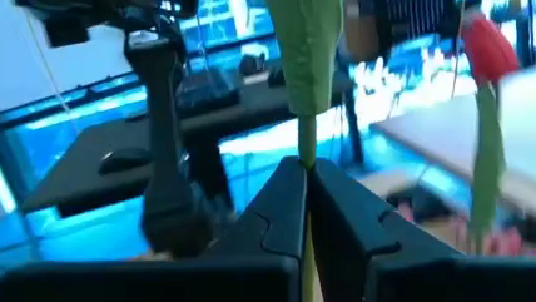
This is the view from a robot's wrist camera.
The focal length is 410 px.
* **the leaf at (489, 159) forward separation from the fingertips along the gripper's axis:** 139 mm
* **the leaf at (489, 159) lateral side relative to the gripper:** Right
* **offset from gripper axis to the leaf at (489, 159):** Right 129 mm, down 69 mm
